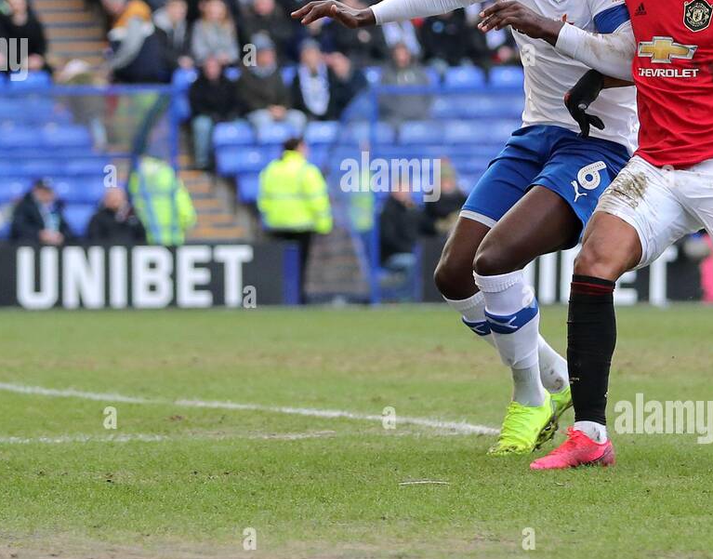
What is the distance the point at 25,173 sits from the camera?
19.2 meters

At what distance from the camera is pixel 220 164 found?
65.3 feet

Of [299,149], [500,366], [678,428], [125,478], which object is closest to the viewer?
[125,478]

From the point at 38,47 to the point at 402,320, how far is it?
551cm

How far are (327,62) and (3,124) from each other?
346 cm

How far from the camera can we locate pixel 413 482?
7673 mm

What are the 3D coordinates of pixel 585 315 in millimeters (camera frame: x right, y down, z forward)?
(912, 145, 7880)

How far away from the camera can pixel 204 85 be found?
19917 mm

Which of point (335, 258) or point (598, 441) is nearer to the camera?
point (598, 441)

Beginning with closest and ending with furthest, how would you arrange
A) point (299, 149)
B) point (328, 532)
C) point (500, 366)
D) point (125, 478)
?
1. point (328, 532)
2. point (125, 478)
3. point (500, 366)
4. point (299, 149)

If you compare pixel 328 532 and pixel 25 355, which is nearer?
pixel 328 532

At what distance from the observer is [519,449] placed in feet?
27.8

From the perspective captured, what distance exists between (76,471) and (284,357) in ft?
19.0

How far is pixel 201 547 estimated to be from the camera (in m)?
6.31

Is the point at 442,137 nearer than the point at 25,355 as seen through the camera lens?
No

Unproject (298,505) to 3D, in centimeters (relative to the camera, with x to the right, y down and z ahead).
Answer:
(-21, 81, 715)

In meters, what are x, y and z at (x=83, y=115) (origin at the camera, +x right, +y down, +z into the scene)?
(-2.67, -1.60, 19.32)

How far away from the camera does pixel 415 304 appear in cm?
1970

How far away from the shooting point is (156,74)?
67.1ft

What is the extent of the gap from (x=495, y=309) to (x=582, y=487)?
4.16ft

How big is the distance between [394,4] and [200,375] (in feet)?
14.8

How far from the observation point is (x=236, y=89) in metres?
19.9

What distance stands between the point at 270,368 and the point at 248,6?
29.0ft
